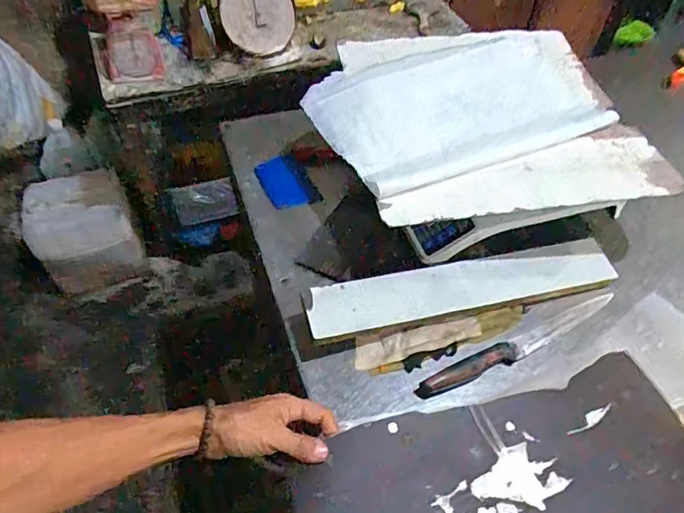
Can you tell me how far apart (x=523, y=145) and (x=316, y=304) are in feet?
1.190

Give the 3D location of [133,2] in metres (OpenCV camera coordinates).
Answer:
(-0.437, -0.532, 1.079)

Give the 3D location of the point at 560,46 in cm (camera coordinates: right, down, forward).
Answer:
(37.6, -36.2, 88.7)

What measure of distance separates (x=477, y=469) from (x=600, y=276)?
0.361 meters

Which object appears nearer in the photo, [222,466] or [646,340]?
[222,466]

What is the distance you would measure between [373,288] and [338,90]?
308mm

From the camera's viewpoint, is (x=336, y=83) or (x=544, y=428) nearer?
(x=544, y=428)

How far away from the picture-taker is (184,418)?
0.461 m

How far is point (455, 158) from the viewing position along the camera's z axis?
68.1cm

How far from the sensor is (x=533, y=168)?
689 millimetres

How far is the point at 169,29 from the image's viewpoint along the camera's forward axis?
1184 mm

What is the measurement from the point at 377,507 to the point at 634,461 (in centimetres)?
26.2

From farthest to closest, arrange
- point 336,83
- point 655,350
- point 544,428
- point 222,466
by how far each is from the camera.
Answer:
point 336,83 → point 655,350 → point 544,428 → point 222,466

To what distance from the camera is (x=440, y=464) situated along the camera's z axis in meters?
0.500

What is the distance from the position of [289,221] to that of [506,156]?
12.54 inches

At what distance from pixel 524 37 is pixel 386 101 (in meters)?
0.332

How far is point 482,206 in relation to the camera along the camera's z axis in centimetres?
63.7

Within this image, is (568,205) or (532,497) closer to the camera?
(532,497)

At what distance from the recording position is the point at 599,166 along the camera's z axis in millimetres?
697

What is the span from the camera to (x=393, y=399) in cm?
61.3

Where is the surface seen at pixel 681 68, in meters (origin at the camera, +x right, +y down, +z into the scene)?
(0.668, -0.370, 1.014)

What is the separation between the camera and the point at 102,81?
1.101m

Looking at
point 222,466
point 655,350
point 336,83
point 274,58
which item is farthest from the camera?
point 274,58
